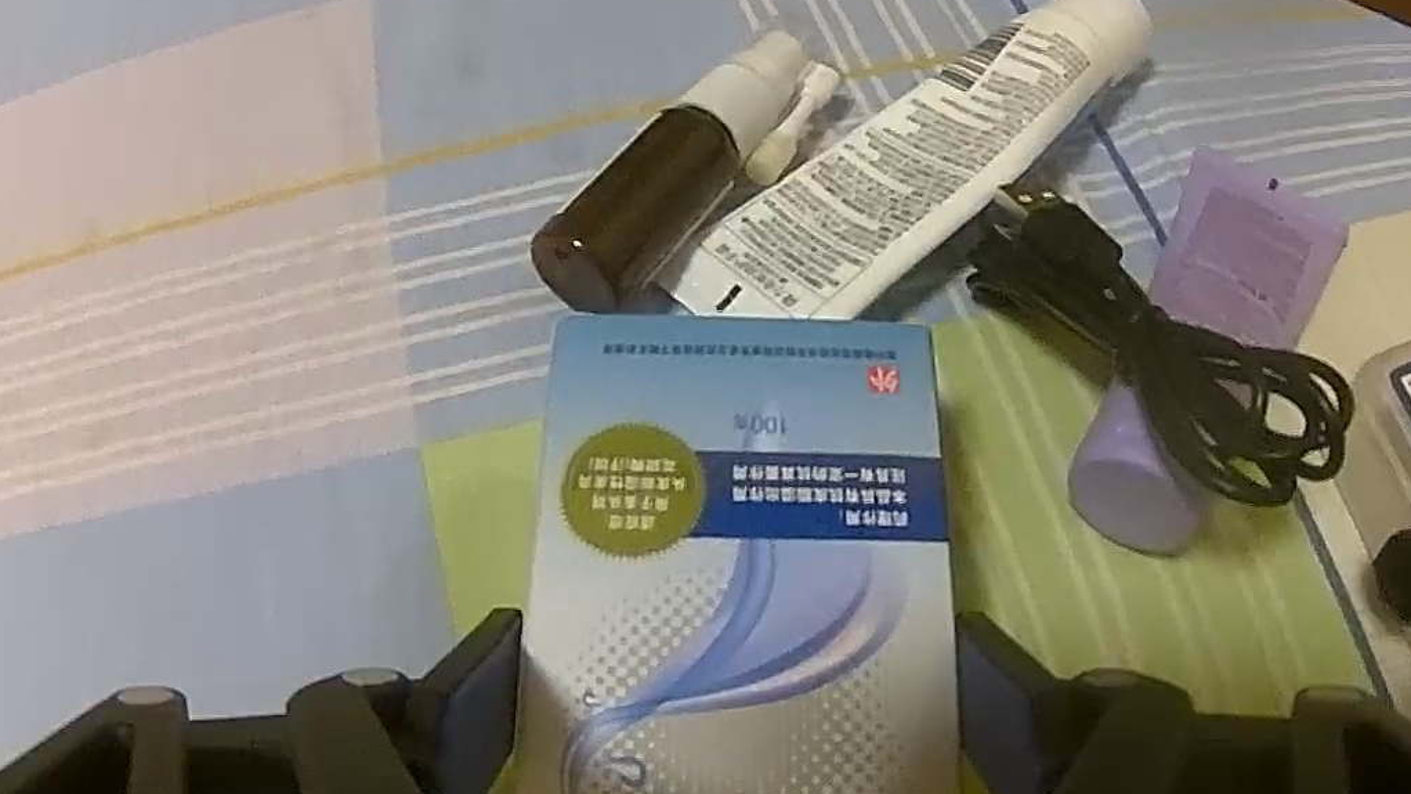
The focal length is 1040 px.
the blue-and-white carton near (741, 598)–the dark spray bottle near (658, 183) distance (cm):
9.8
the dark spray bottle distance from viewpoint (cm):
20.7
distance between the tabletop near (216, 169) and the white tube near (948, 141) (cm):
18.0
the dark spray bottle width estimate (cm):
2.3
